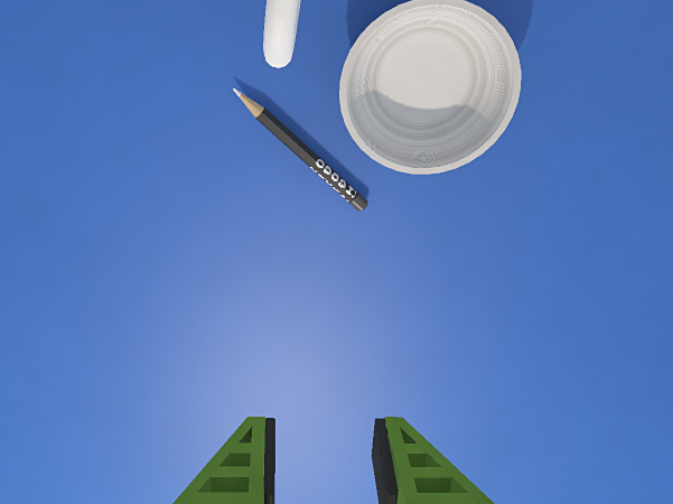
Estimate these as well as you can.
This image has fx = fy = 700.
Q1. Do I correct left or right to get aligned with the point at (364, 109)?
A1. right

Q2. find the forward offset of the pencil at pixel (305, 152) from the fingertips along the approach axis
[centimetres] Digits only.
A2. 20.0

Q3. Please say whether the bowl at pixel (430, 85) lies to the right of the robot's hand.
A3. Yes

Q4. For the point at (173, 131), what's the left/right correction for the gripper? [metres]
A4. left by 0.061

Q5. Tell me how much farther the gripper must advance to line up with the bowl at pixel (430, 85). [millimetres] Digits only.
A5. 199

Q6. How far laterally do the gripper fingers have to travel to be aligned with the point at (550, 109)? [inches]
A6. right by 4.5

